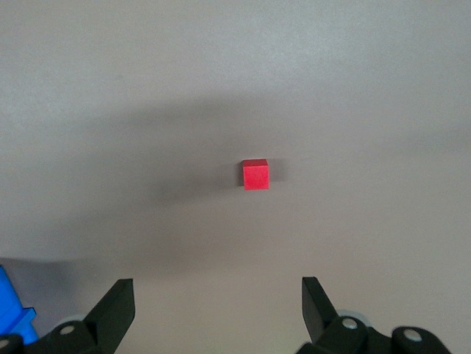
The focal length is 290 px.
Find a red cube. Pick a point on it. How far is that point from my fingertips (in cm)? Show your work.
Where the fingertips would meet: at (218, 282), depth: about 16.4 cm
Red cube: at (255, 169), depth: about 40.0 cm
Forward = object depth - fingertip depth = 40.0 - 16.4 = 23.6 cm
Right of the fingertips: about 3.7 cm
Down from the fingertips: about -7.2 cm
Total distance = sqrt(forward^2 + right^2 + down^2) = sqrt(23.6^2 + 3.7^2 + (-7.2)^2) = 24.9 cm
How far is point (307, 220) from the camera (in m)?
0.461
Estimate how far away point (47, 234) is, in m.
0.475
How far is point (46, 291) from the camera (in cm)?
51.5
